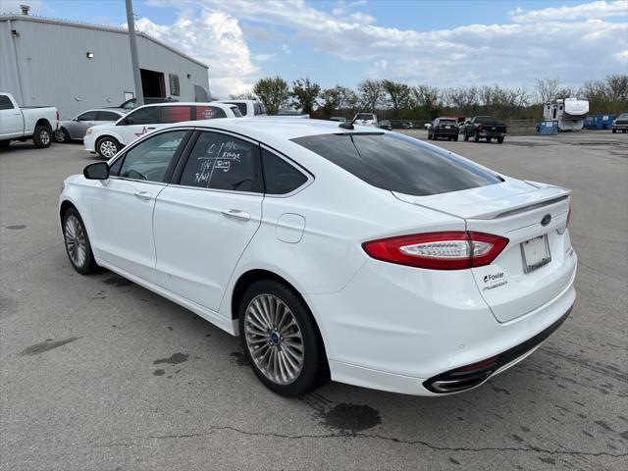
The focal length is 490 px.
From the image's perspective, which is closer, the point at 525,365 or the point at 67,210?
the point at 525,365

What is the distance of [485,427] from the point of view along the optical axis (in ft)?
9.12

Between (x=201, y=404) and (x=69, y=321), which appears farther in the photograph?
(x=69, y=321)

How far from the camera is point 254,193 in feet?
10.1

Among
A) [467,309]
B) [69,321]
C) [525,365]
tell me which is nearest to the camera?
[467,309]

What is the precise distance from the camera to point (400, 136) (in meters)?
3.88

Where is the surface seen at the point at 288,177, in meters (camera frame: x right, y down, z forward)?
(-0.15, -0.35, 2.95)

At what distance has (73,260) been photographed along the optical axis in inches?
209

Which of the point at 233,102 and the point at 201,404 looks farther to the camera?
the point at 233,102

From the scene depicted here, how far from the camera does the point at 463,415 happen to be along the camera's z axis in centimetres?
289

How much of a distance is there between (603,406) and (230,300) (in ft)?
7.81

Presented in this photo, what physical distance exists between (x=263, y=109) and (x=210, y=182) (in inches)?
598

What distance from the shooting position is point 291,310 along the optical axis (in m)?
2.78

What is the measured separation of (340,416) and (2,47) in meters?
28.2

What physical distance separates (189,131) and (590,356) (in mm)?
3377

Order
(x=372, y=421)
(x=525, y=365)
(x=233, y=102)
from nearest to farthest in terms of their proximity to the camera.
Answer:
1. (x=372, y=421)
2. (x=525, y=365)
3. (x=233, y=102)

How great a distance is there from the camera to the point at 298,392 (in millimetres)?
2918

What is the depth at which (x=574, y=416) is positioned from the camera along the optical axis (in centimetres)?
288

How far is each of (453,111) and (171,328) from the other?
261 ft

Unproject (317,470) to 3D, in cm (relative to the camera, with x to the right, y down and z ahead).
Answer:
(2, 116, 244)

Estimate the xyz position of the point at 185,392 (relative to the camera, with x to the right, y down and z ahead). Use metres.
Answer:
(-0.80, 0.99, 3.11)

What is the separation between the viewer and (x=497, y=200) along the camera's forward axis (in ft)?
8.77

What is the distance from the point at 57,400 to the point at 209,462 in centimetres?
116
